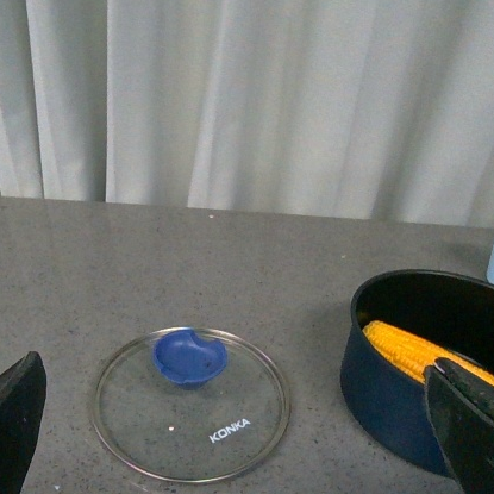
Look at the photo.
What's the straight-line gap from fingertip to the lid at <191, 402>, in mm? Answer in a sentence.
The distance separating the lid at <191, 402> from the fingertips is 317 mm.
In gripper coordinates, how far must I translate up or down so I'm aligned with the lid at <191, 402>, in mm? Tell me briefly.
It's 230 mm down in the gripper's frame.
